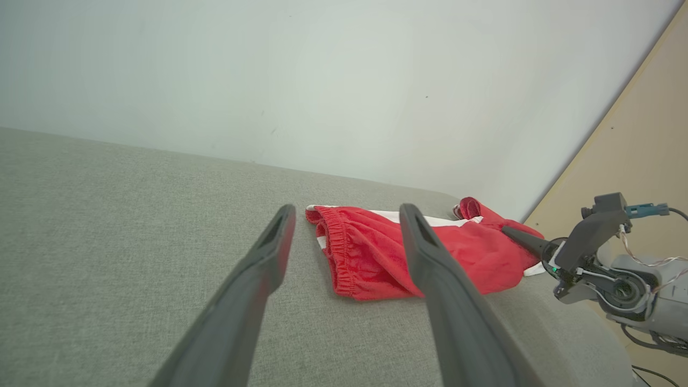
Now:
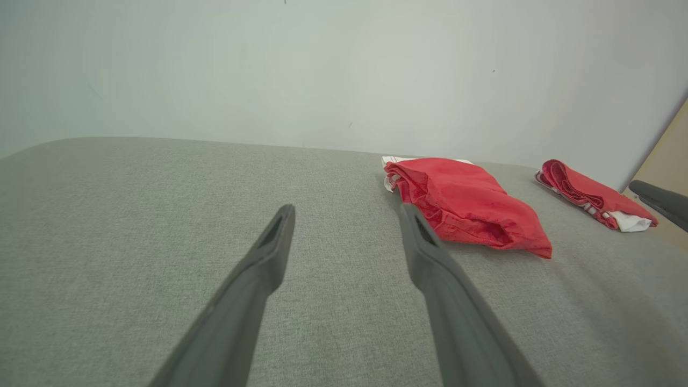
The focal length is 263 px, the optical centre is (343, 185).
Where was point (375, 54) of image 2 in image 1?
[306, 61]
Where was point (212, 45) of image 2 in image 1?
[99, 13]
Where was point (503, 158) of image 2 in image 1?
[424, 183]
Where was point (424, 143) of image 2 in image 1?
[351, 161]
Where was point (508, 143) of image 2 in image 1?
[430, 169]
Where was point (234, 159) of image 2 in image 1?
[85, 173]
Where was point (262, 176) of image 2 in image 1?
[117, 202]
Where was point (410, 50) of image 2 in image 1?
[344, 63]
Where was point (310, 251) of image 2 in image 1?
[148, 336]
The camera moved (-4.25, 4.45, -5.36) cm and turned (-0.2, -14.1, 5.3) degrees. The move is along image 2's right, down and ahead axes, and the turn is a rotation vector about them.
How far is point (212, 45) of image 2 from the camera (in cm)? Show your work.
Match in image 1: (99, 13)
Lens distortion: too large to triangulate
Estimated depth ≈ 55.7 cm
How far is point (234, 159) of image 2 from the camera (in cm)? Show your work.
Match in image 1: (85, 173)
Lens distortion: too large to triangulate
Estimated depth ≈ 37.4 cm
